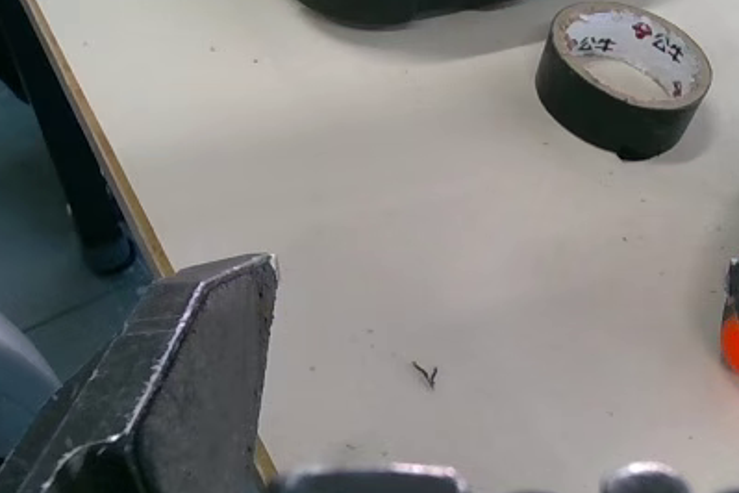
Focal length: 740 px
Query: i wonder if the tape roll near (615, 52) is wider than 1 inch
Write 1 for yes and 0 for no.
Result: 1
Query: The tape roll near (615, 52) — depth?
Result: 9.3 inches
